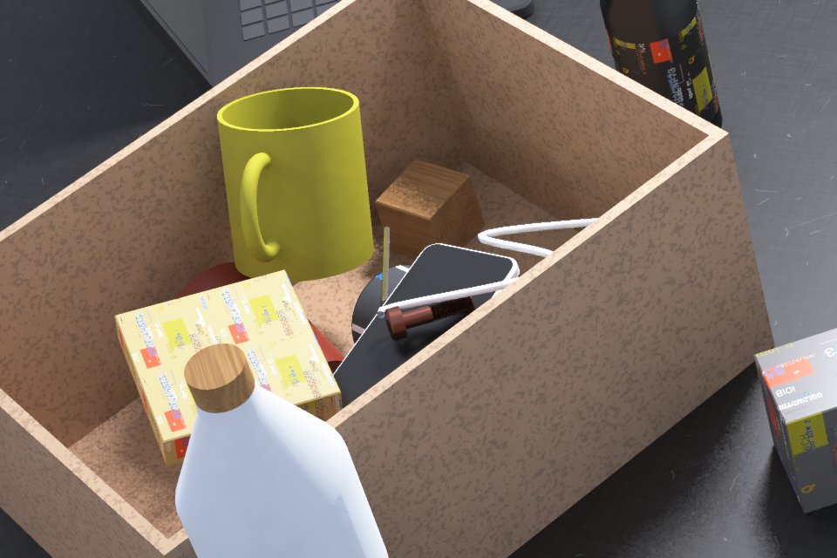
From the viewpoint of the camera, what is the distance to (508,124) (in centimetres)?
168.0

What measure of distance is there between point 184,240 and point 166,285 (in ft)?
0.104

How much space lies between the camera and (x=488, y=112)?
169.5 cm

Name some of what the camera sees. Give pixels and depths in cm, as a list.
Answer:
- mug (296, 182): 156.6 cm

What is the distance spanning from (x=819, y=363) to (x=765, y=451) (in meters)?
0.086

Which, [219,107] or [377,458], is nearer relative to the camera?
[377,458]

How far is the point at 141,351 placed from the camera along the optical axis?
1.495m

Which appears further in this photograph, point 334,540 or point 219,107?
point 219,107

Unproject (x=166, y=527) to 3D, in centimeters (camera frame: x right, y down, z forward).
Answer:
(-15.3, 15.1, 158.8)

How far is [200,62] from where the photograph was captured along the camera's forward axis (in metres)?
1.888

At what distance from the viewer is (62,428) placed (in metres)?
1.651

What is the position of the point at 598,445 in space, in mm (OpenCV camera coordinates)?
(104, 96, 1515)

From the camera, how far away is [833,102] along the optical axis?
172.9cm

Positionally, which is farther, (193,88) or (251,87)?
(193,88)

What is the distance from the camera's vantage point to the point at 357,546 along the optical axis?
1.269m

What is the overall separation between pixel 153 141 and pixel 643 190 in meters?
0.324

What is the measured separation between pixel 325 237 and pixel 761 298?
0.867 ft

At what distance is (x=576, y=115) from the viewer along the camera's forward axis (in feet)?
5.224
